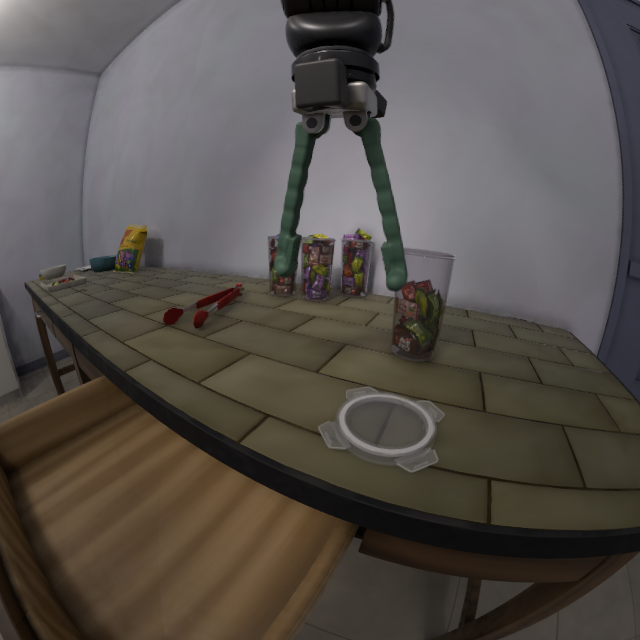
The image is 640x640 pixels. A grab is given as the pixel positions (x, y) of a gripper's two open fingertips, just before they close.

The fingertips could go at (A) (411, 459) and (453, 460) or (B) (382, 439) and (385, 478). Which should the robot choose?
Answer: B

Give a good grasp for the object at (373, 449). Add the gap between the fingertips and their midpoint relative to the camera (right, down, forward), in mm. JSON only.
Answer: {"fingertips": [[410, 432], [443, 437]], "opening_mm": 30, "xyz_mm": [94, 101, 218]}

